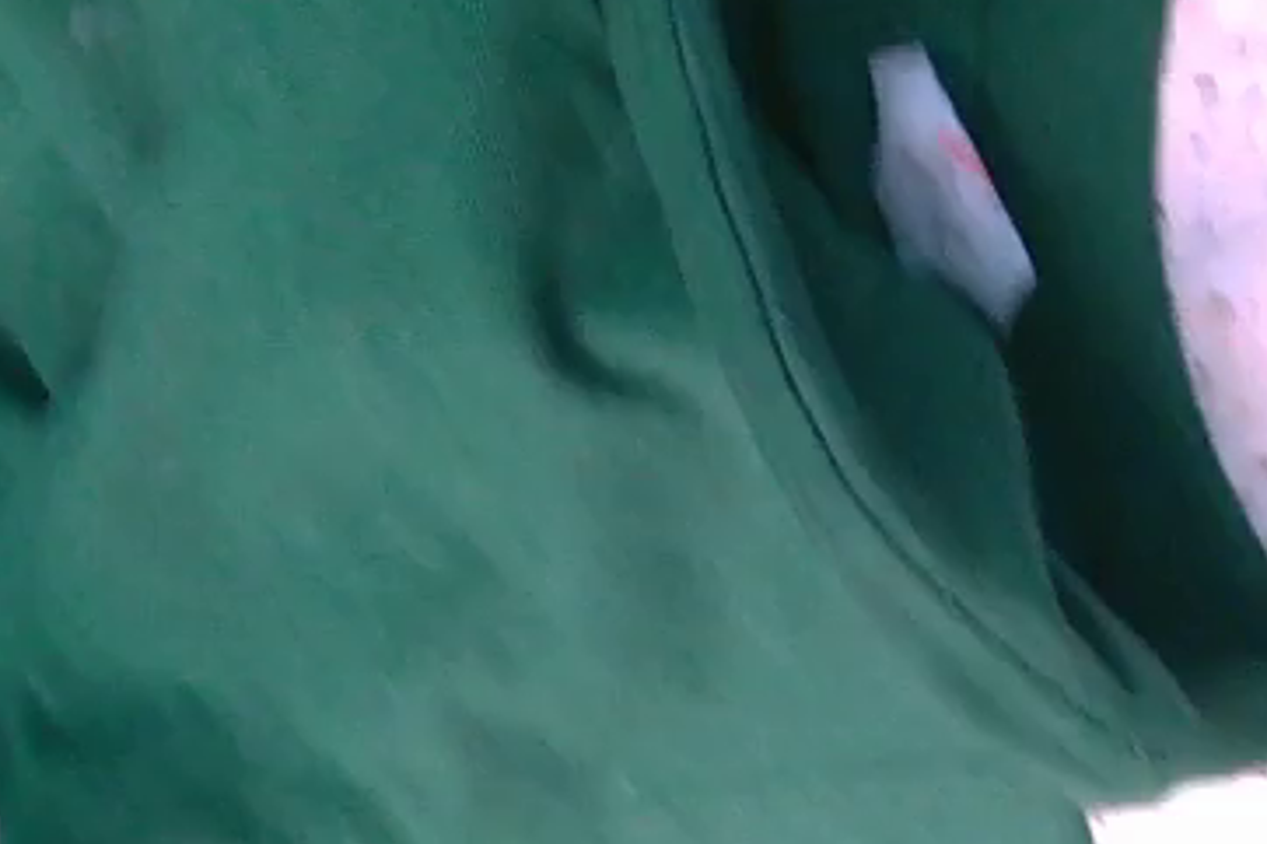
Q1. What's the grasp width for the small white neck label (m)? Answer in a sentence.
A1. The estimated width of the small white neck label is 0.013 m.

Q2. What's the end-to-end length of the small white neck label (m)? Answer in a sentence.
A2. Based on the photo, the length of the small white neck label is estimated at 0.035 m.

